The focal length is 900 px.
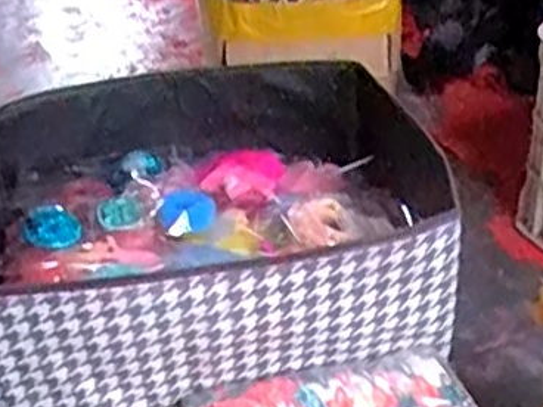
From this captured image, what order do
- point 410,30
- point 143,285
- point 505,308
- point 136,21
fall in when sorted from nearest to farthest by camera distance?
point 143,285, point 505,308, point 410,30, point 136,21

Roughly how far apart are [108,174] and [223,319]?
281mm

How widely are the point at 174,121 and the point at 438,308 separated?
1.215ft

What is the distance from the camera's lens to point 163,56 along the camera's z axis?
73.55 inches

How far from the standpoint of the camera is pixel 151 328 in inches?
27.86

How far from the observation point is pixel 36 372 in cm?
73.1

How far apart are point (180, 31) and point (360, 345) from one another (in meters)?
1.373

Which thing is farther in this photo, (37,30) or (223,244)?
(37,30)

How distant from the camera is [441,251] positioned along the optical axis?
28.95 inches

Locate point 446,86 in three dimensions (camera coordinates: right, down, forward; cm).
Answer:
(30.0, -20.2, 158.3)

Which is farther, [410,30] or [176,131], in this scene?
[410,30]

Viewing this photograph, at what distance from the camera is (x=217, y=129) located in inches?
39.39

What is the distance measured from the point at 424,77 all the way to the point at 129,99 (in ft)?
2.392

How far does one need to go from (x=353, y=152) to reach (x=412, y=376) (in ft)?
0.999

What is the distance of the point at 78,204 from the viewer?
2.921 ft

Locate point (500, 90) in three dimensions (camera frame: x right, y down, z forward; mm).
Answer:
(400, -197, 1615)

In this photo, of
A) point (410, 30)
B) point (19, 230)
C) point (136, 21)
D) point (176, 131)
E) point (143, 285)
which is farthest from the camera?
point (136, 21)

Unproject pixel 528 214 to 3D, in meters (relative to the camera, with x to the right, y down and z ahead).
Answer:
(0.361, 0.016, 1.296)

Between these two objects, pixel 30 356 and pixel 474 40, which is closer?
pixel 30 356

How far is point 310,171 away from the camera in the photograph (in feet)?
3.064

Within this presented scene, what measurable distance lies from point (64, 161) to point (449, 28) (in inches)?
31.23

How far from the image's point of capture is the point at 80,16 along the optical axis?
2.136 meters

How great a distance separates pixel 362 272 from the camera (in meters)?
0.714
